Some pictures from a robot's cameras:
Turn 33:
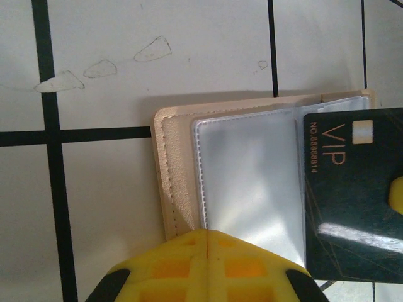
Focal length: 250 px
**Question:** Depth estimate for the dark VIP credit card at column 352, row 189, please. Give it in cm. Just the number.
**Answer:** 12.0

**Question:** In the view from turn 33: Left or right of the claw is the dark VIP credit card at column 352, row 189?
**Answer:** right

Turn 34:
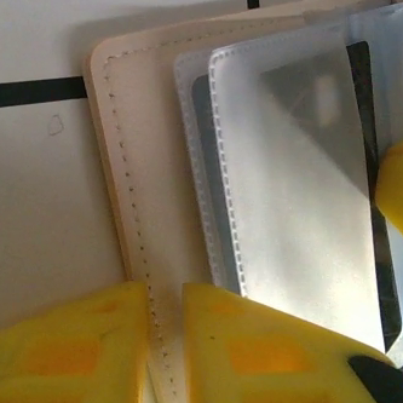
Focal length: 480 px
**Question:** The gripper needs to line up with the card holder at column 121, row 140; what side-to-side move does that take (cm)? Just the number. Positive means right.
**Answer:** -0.8

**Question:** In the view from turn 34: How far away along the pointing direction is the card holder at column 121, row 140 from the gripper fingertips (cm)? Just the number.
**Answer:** 1.2

